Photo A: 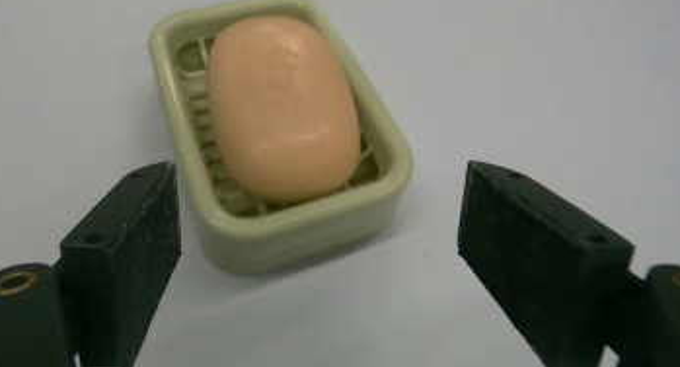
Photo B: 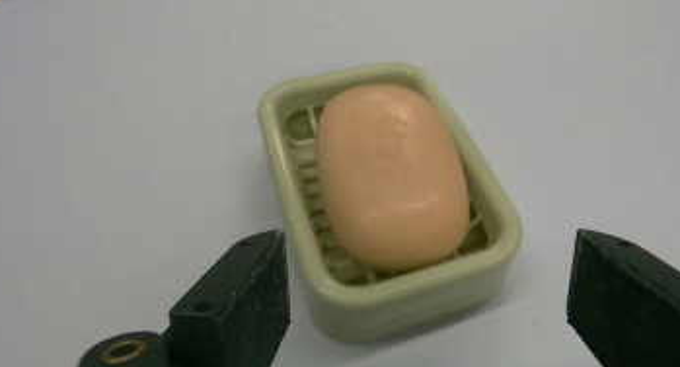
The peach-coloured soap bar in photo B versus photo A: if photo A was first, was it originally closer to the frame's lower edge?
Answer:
No.
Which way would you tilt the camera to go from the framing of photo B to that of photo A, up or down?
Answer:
Down.
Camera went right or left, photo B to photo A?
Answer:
Right.
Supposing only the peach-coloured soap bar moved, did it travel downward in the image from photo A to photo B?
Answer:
Yes.
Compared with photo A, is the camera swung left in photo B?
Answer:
Yes.
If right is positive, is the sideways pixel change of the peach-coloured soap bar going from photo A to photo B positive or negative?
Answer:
Positive.
